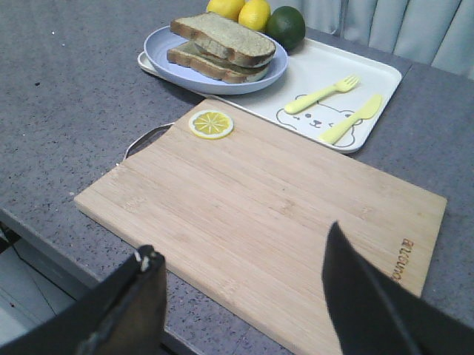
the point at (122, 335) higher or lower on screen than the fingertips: lower
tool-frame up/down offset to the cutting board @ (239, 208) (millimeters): 101 down
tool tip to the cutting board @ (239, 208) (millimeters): 263
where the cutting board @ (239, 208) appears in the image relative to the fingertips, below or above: above
